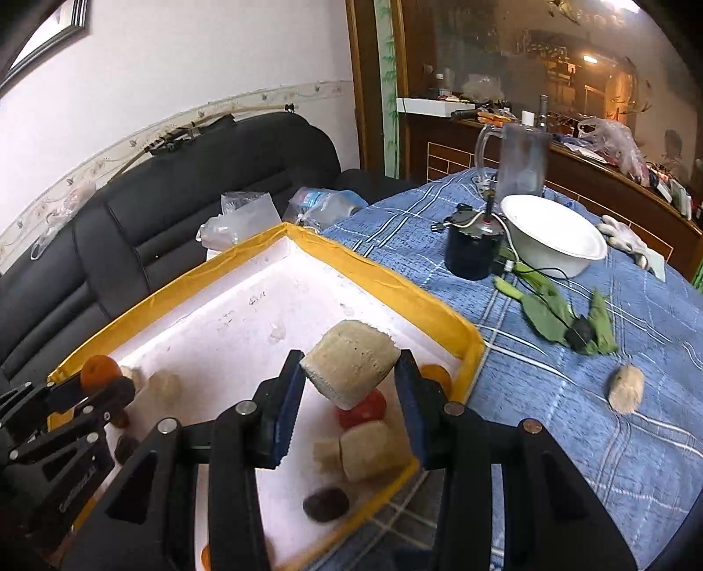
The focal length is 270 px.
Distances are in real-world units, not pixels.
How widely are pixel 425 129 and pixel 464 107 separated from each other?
0.18 meters

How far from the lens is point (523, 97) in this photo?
2.042ft

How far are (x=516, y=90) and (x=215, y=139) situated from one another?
109.3 cm

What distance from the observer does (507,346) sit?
19.4cm

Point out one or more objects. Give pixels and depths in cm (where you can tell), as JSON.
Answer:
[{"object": "red fruit", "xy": [367, 409], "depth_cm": 14.7}, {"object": "blue checked tablecloth", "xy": [549, 395], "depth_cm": 15.4}, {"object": "beige spongy chunk", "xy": [351, 363], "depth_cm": 10.4}, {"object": "white bowl", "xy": [553, 240]}, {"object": "glass jug", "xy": [520, 160]}, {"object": "black cup", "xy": [472, 253], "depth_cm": 24.0}]

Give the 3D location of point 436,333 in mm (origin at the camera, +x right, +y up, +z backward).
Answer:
(66, -32, -191)

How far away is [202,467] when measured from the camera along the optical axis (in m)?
0.13

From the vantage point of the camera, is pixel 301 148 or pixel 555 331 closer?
pixel 555 331

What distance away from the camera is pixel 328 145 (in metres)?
1.04

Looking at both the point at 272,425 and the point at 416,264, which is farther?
the point at 416,264

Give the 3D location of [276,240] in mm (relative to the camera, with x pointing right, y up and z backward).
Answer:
(-74, 51, -271)

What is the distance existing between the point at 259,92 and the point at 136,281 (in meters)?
0.91

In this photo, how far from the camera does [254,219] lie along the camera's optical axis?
566mm

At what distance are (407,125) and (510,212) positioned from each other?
840 millimetres

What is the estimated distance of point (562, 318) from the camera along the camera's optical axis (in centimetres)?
18.3

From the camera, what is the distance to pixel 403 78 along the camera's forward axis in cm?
78.6

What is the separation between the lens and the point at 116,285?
60.3 centimetres

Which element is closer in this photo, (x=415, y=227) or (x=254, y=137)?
(x=415, y=227)
